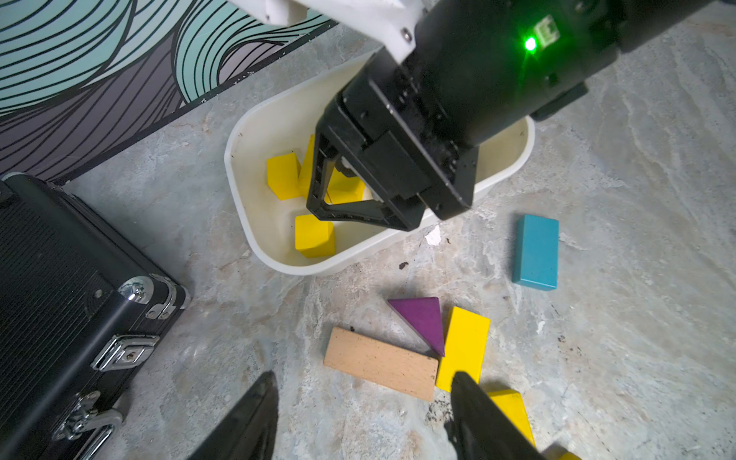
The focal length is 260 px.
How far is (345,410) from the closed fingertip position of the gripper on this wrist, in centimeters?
14.6

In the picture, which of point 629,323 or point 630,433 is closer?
point 630,433

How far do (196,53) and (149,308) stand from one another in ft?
1.004

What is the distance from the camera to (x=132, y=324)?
20.2cm

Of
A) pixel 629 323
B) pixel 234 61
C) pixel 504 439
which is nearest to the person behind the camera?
pixel 504 439

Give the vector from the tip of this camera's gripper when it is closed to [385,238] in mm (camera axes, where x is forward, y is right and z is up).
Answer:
(92, 16, 48)

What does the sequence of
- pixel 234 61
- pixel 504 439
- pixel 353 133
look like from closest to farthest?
pixel 504 439
pixel 353 133
pixel 234 61

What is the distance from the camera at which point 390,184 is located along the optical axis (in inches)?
4.48

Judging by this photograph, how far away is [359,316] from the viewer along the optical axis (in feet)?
0.772

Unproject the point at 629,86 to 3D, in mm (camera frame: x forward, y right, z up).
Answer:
(284, 293, 152)

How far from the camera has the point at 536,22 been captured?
7.8 cm

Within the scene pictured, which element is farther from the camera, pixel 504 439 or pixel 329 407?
pixel 329 407

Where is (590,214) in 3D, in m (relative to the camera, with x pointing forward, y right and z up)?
(0.244, 0.215, 0.018)

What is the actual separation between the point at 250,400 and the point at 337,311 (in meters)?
0.161

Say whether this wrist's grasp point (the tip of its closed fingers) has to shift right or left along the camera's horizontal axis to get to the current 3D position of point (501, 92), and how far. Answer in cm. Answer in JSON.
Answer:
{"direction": "right", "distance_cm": 4.9}

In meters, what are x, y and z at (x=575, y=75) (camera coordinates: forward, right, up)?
(0.085, 0.070, 0.049)

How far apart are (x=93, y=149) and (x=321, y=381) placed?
412mm

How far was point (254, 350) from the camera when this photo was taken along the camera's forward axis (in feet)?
0.771

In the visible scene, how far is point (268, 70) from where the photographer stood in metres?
0.347

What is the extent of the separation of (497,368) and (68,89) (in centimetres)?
51.9

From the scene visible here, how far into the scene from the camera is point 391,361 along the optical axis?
207mm

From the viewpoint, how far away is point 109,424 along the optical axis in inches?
8.22

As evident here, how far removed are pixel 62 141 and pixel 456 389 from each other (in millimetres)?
492

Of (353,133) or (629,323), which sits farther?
(629,323)

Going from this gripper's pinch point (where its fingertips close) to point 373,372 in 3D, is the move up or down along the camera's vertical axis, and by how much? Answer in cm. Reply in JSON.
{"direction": "down", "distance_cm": 5.2}

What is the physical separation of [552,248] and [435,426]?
0.170m

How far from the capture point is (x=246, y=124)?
23.5 centimetres
